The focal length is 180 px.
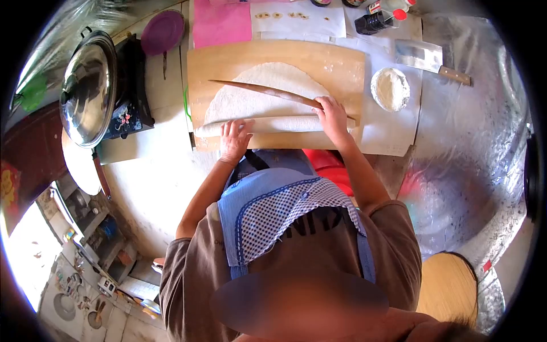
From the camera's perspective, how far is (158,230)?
76.91 inches

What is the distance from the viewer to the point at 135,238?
2065 millimetres

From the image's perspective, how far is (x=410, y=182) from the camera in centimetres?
58.5

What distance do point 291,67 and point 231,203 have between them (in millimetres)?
424

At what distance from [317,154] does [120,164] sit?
77.81 inches

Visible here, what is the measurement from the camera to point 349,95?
47.4cm

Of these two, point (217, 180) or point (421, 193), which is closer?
point (217, 180)

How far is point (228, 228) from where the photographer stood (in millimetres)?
238

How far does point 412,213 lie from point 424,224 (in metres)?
0.092

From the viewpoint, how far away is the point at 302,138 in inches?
22.27

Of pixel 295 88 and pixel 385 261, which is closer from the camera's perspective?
pixel 385 261

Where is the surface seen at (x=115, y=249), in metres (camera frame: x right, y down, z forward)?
(-2.418, 1.120, 1.772)

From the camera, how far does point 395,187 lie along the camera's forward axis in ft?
2.304

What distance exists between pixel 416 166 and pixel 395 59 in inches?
17.01

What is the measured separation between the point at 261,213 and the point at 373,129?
55.9cm

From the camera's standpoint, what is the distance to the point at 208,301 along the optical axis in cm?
16.6

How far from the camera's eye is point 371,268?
0.589 feet

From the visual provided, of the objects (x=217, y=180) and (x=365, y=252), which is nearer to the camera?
(x=365, y=252)

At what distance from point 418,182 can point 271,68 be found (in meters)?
0.705

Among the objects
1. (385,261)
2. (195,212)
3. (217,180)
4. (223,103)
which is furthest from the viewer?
(223,103)

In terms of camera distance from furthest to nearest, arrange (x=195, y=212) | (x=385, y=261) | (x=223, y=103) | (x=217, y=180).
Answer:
(x=223, y=103) → (x=217, y=180) → (x=195, y=212) → (x=385, y=261)

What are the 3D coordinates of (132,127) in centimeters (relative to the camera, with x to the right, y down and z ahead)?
(-47.9, -17.8, 45.4)

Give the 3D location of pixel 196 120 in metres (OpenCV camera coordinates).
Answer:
(-0.239, -0.188, 0.512)
